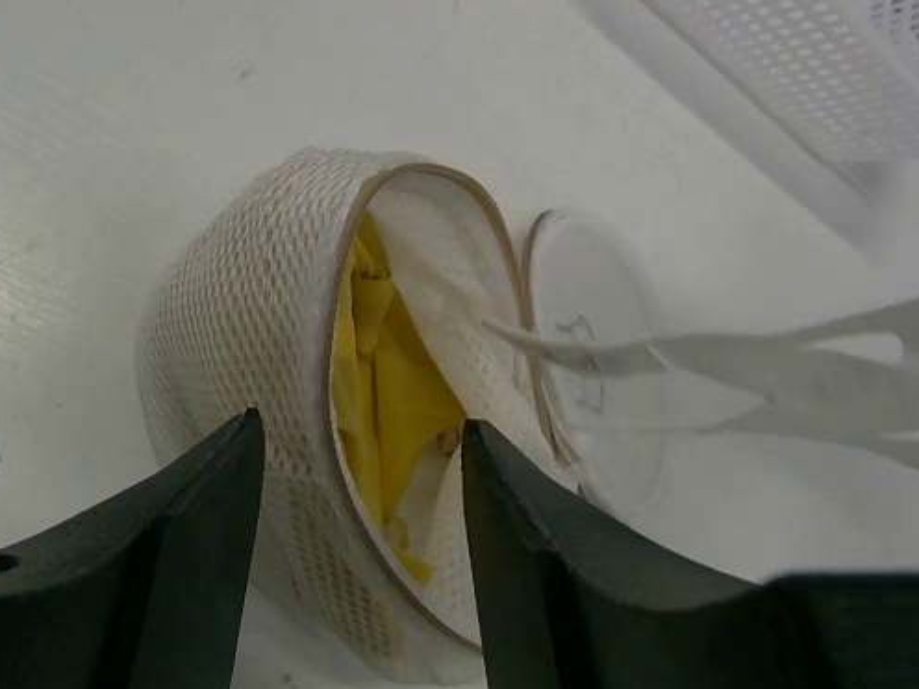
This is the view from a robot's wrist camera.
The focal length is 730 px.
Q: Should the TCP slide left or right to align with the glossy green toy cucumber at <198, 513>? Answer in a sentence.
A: No glossy green toy cucumber in view, so I can't say.
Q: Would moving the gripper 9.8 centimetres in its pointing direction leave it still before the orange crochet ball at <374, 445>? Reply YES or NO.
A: This photo doesn't show any orange crochet ball.
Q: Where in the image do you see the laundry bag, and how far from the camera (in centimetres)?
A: <236, 323>, 19.1 centimetres
